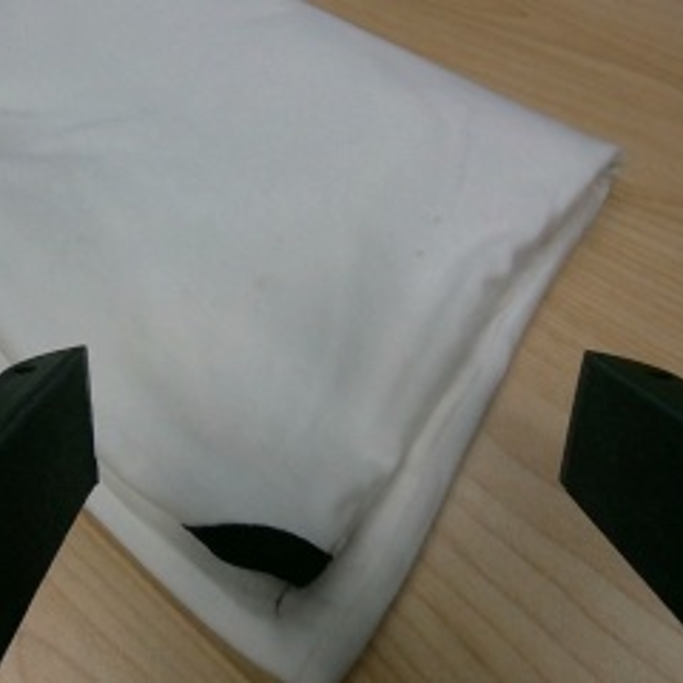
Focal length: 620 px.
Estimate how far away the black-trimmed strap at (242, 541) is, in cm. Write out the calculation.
Real span ≈ 2.8 cm
Opposite edges: (198, 526), (322, 569)
Span in pixels = √((322 − 198)² + (569 − 526)²) = 131 px
Depth = focal length × real span / span in pixels = 620 × 2.8 / 131 = 13.3 cm
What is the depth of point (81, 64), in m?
0.259
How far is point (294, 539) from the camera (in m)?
0.132
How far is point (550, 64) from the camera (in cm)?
23.9
